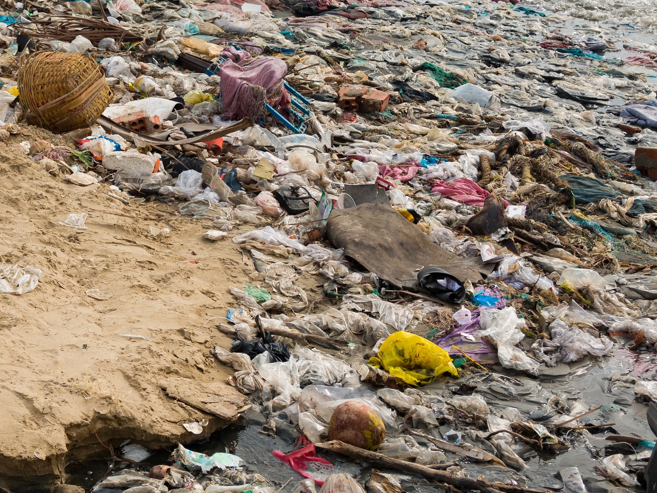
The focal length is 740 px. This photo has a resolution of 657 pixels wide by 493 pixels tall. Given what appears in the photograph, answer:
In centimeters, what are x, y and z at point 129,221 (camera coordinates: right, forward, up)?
(-123, 448, 15)

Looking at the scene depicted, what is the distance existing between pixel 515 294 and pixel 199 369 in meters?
2.09

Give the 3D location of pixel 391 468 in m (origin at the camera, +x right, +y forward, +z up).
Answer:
(0.25, 3.23, -0.93)

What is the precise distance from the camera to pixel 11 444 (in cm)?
270

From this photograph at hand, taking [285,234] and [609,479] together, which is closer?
[609,479]

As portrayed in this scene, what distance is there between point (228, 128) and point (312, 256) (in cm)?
139

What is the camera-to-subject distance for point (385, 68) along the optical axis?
25.5 feet

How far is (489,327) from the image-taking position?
423cm

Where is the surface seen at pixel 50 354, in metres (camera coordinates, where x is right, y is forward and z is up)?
(-1.23, 3.20, -0.48)

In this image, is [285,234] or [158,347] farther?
[285,234]

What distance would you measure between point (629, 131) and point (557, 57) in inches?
74.4

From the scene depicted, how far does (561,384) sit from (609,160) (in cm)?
329

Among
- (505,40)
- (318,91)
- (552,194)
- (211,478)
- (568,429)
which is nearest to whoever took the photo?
(211,478)

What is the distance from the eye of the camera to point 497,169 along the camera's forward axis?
609 centimetres

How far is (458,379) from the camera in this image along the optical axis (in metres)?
3.88

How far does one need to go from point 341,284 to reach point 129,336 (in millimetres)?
1408

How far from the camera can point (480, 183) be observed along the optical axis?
594cm

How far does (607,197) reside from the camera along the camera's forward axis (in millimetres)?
5929

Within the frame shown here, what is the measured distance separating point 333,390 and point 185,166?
2.25m

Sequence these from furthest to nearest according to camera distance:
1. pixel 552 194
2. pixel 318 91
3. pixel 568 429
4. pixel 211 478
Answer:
1. pixel 318 91
2. pixel 552 194
3. pixel 568 429
4. pixel 211 478

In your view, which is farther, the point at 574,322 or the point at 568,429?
the point at 574,322

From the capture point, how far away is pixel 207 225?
15.4 feet

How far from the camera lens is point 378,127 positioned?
6.55m
